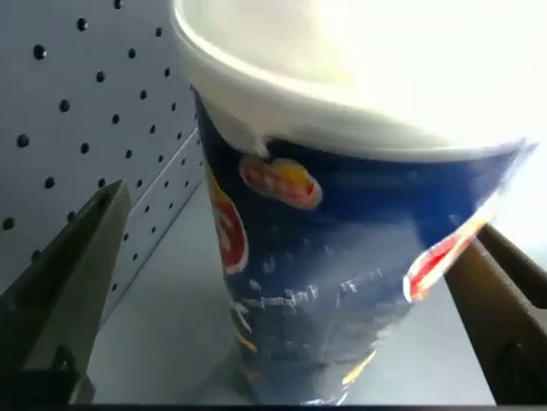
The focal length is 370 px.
deeper of the spot at (132, 143) and the spot at (15, 322) - The spot at (132, 143).
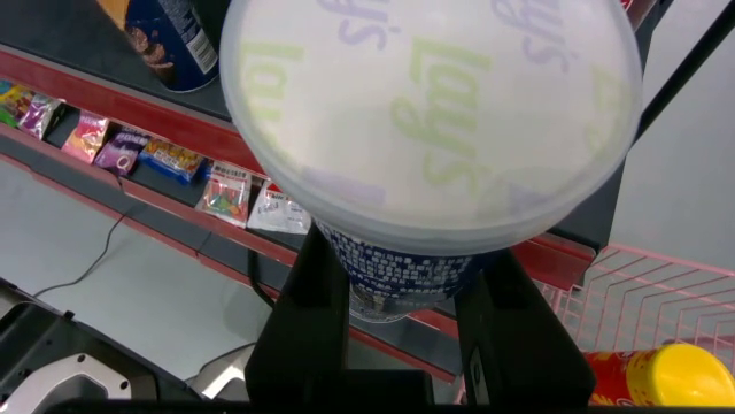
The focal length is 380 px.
deeper of the spot at (118, 107) and the spot at (116, 331) - The spot at (116, 331).
